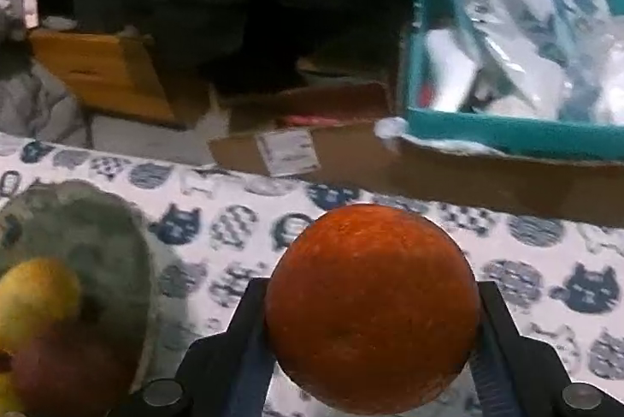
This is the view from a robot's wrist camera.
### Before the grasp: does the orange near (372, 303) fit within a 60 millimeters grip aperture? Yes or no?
Yes

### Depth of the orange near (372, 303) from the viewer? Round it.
0.09 meters

